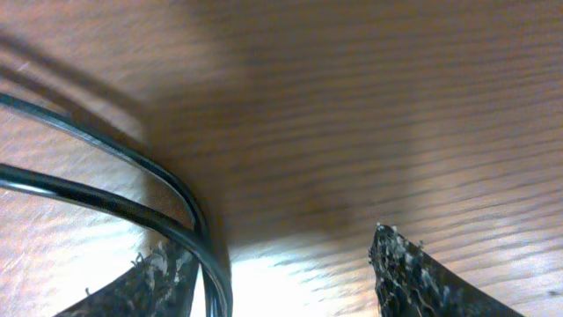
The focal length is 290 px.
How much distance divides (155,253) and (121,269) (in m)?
0.030

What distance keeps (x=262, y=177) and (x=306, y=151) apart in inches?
0.70

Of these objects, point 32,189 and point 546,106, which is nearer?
point 32,189

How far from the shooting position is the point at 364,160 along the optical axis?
0.341ft

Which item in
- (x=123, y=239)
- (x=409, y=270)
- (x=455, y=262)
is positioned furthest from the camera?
(x=455, y=262)

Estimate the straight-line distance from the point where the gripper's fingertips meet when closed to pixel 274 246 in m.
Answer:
0.009

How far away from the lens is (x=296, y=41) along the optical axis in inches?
3.71

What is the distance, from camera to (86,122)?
0.288 feet

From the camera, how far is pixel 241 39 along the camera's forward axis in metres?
0.091

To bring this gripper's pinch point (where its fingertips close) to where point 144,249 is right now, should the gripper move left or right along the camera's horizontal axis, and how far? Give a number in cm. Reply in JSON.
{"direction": "left", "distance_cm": 4.5}

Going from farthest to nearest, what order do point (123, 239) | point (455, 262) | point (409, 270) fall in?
point (455, 262) > point (123, 239) > point (409, 270)

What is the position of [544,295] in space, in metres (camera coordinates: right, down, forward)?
(0.118, 0.061, 0.126)

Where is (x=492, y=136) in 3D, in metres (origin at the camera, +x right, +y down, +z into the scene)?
(0.084, -0.008, 0.111)

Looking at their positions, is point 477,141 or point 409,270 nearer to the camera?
point 409,270

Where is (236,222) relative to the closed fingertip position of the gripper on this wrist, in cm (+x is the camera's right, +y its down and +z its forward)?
(-1.5, -1.2, 0.5)

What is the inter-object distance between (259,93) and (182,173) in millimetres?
37

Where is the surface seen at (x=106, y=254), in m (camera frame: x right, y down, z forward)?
(-0.058, 0.032, 0.094)

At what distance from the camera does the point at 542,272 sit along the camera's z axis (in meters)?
0.124

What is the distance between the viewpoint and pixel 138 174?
0.303 ft

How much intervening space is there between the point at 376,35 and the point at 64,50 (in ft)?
0.325

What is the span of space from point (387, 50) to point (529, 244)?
0.104 metres

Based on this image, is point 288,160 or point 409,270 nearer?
point 409,270

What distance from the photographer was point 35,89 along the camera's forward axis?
8.4cm

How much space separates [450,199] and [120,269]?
4.90 inches

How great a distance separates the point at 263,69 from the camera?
94 mm

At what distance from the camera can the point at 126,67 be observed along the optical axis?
87 millimetres

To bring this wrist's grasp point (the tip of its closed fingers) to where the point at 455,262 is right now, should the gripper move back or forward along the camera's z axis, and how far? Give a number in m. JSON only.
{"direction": "forward", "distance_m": 0.022}
